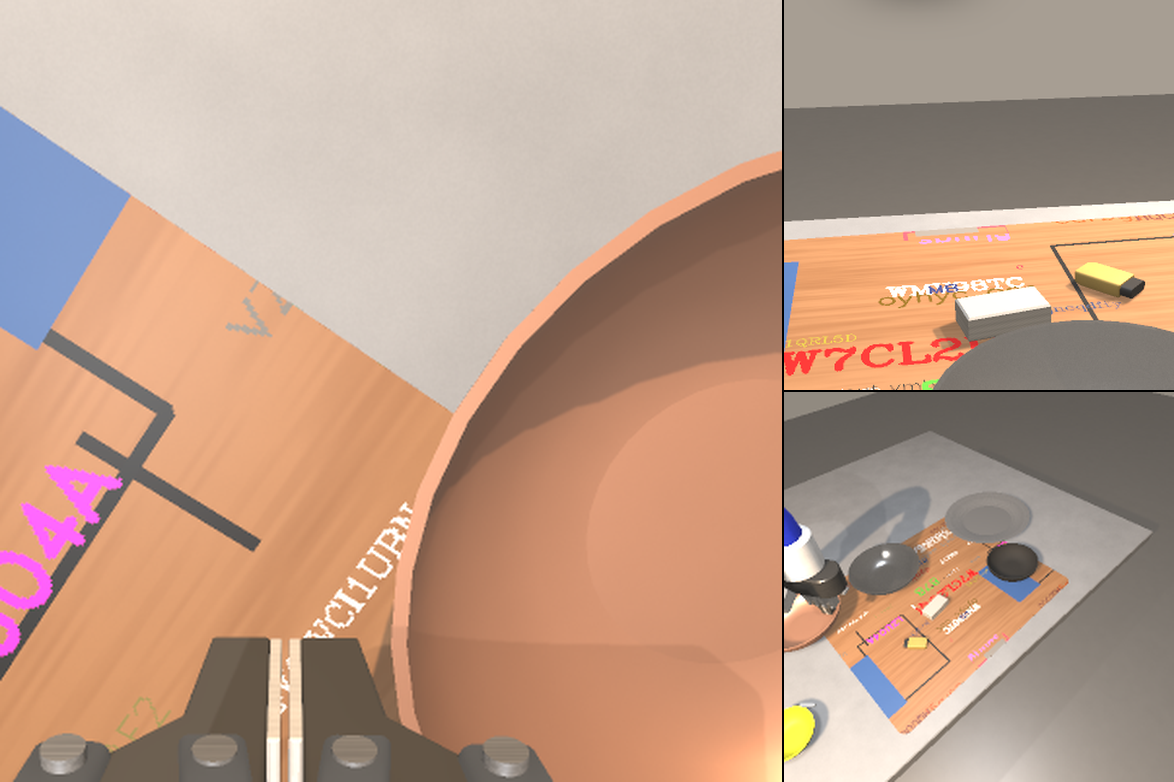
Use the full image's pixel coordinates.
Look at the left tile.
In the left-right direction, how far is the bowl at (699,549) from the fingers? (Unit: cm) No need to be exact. Right 10 cm.
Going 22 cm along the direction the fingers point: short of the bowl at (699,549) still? No.
